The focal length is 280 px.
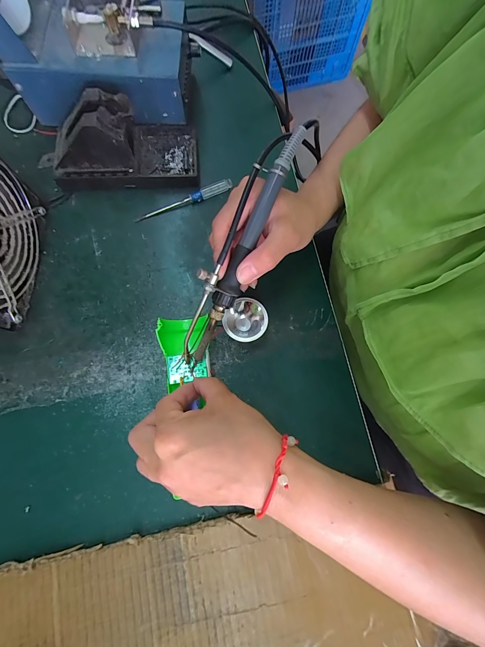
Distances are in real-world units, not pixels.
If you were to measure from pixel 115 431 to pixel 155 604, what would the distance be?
0.480 ft

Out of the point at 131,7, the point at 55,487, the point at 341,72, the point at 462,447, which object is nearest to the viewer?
the point at 462,447

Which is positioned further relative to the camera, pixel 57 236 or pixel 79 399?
pixel 57 236

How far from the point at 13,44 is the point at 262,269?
0.35 metres

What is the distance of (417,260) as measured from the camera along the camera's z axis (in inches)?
8.39

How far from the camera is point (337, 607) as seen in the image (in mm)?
246

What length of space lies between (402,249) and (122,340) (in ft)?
0.89

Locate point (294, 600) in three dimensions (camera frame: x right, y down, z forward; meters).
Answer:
(0.045, 0.238, 0.245)

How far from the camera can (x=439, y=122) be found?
188 mm

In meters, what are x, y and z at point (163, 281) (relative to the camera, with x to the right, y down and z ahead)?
(-0.089, -0.047, 0.319)

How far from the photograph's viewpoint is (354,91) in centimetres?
130.9

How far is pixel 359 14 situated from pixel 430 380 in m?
1.61

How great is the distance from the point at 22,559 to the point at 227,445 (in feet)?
0.78

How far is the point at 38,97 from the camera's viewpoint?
32.8cm

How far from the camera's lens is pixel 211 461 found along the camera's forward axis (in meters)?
0.18

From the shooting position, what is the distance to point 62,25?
11.79 inches

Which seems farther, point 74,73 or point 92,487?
point 74,73

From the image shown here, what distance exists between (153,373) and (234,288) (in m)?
0.13

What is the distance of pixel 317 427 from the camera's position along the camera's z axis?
0.28 meters

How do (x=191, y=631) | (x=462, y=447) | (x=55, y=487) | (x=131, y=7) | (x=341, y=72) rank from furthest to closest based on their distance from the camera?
1. (x=341, y=72)
2. (x=131, y=7)
3. (x=55, y=487)
4. (x=191, y=631)
5. (x=462, y=447)

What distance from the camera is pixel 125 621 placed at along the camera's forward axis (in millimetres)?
238

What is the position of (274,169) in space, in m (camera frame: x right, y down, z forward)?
(0.025, -0.117, 0.217)
